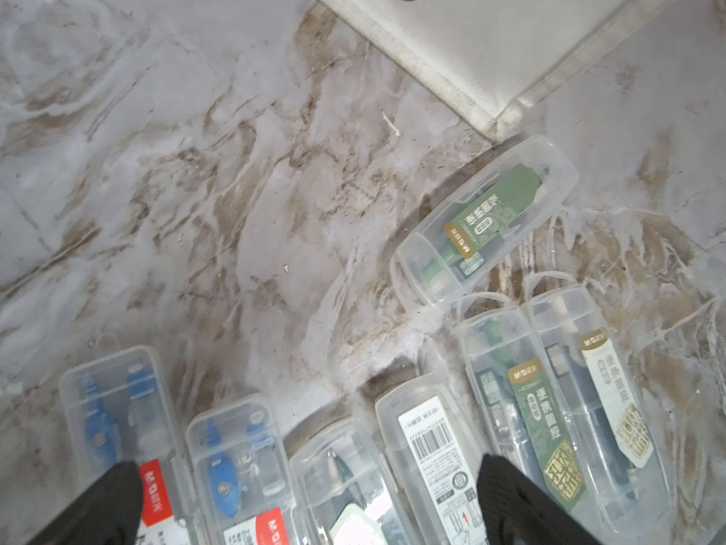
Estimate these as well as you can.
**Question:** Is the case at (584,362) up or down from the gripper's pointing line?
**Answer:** Shift down.

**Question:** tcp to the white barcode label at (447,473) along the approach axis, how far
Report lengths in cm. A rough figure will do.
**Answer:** 6 cm ahead.

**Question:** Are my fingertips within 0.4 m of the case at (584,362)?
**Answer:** Yes.

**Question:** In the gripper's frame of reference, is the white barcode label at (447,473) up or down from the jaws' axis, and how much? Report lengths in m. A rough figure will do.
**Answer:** It's 0.09 m down.

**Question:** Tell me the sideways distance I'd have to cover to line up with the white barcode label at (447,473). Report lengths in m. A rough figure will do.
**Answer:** From here, 0.07 m to the right.

